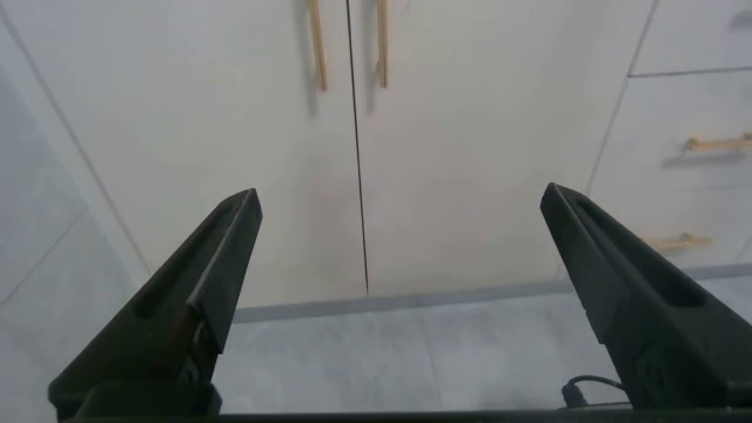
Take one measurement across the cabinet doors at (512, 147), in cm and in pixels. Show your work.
Actual size ≈ 41.0 cm
Opposite edges: (361, 147), (601, 147)
Size in the image = 601 - 361 = 240 px
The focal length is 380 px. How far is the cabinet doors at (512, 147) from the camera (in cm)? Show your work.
Distance from the camera = focal length * actual size / size in the image = 380 * 41.0 / 240 = 64.9 cm
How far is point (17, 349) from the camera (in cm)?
45.9
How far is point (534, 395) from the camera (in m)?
0.782
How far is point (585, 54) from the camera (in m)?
0.543
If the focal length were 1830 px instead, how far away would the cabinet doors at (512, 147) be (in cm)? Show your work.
Distance from the camera = focal length * actual size / size in the image = 1830 * 41.0 / 240 = 312.6 cm
